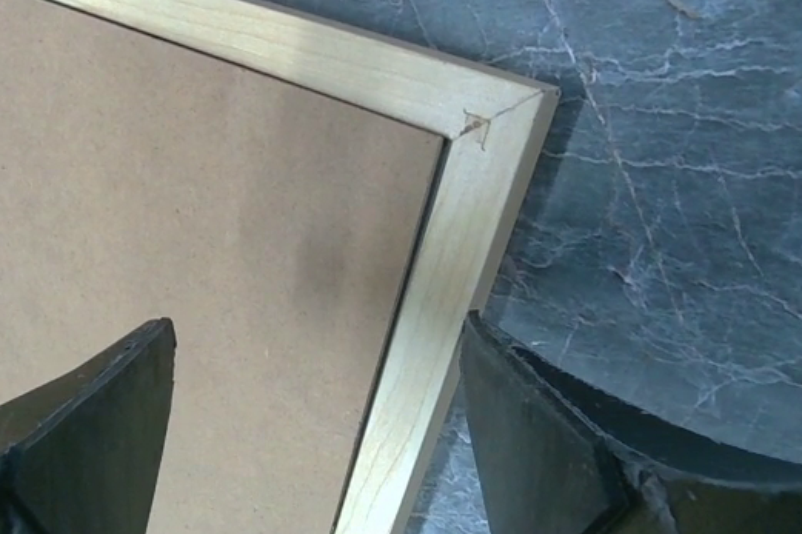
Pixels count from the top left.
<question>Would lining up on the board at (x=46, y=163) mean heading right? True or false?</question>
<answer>False.</answer>
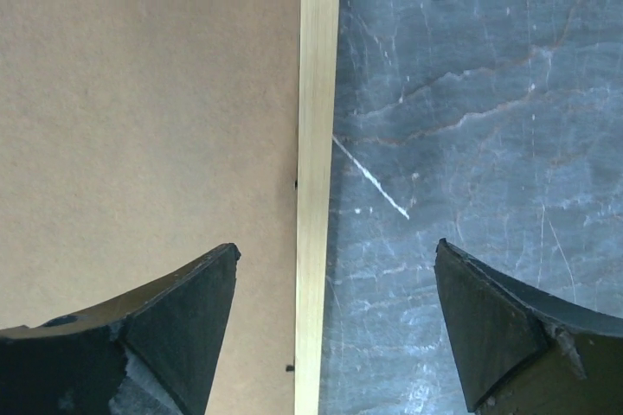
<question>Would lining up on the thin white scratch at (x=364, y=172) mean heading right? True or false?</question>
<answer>True.</answer>
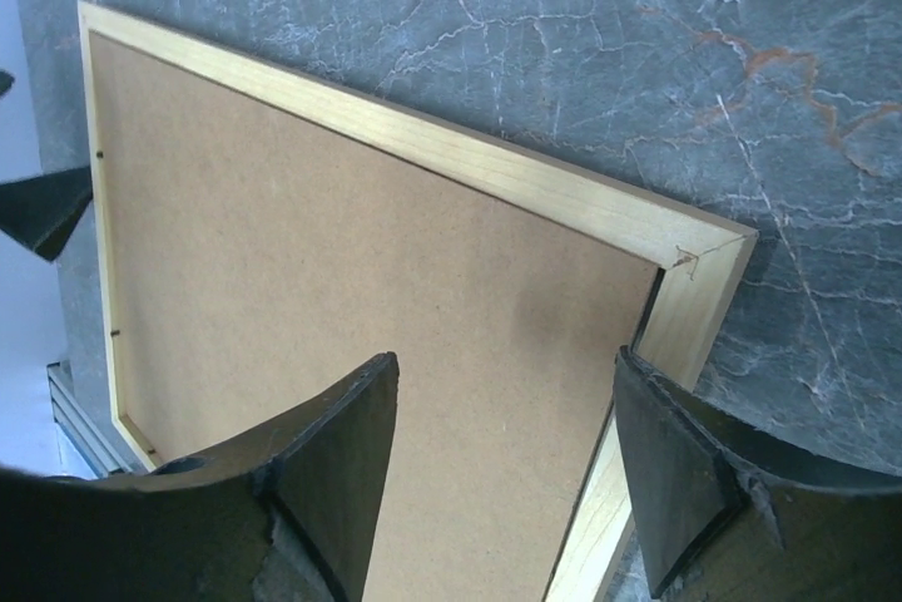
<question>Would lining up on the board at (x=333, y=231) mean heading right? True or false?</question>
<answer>False.</answer>
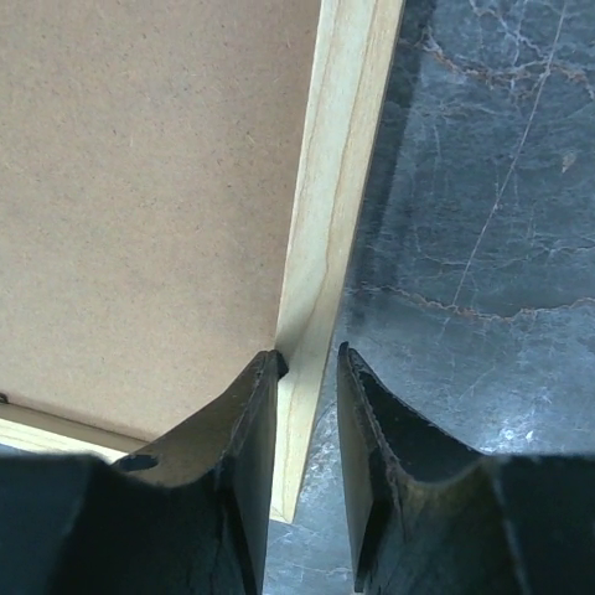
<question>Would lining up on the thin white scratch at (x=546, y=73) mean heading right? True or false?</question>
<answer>True.</answer>
